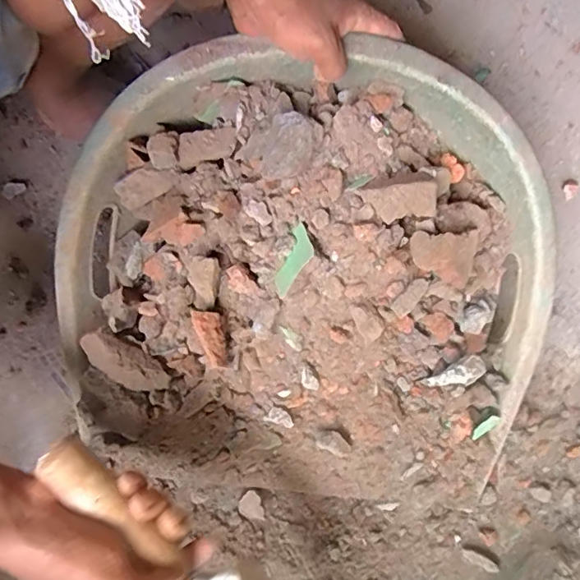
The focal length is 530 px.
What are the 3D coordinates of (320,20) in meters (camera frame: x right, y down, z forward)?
(0.023, -0.202, 0.394)

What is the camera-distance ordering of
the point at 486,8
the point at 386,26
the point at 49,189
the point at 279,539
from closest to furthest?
the point at 386,26 → the point at 279,539 → the point at 49,189 → the point at 486,8

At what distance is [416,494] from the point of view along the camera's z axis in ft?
1.542

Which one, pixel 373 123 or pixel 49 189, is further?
pixel 49 189

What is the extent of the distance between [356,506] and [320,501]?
3.4cm

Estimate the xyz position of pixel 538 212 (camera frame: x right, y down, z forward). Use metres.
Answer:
(0.214, -0.067, 0.453)

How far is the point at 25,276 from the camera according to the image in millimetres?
547

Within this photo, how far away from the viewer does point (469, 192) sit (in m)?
0.488

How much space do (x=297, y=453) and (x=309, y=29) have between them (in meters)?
0.353

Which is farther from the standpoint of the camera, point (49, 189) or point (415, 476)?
point (49, 189)

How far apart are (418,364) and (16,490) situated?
32.9 centimetres

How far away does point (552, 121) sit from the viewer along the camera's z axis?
2.082 ft

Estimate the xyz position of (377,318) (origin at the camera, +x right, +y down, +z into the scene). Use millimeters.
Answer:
(76, 25, 455)

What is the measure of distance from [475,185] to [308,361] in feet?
0.733

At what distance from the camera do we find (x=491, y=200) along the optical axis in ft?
1.578

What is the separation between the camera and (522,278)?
19.07 inches

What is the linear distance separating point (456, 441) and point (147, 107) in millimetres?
393

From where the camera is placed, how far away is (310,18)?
39.1 centimetres

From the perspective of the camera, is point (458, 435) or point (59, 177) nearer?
point (458, 435)

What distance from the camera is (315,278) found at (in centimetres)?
45.1

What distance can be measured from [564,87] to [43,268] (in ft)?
2.116

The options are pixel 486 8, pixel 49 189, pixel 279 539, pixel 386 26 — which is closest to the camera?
pixel 386 26

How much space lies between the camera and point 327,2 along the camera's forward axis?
399 millimetres
